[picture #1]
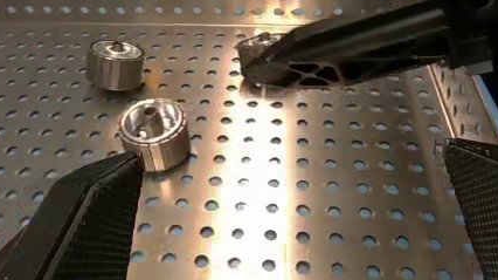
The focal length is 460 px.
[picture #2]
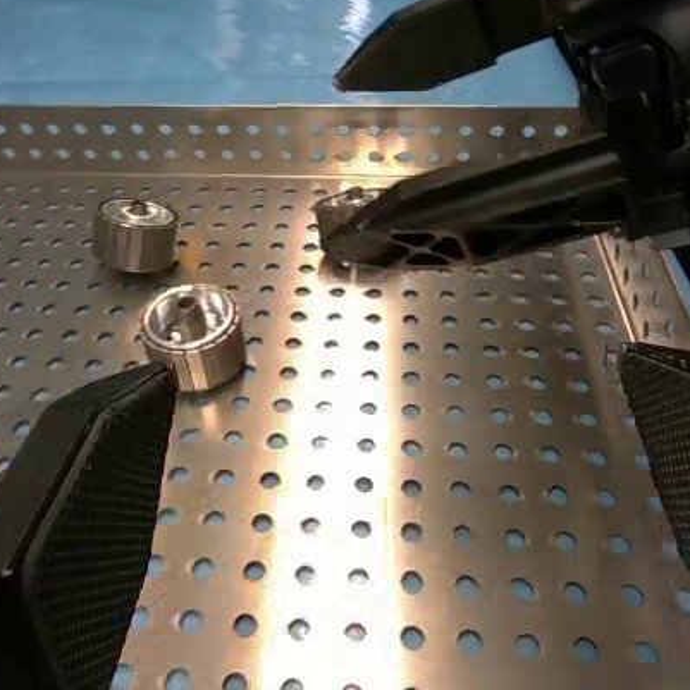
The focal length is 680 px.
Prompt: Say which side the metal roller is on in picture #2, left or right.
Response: Left.

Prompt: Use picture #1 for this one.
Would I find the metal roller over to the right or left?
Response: Left.

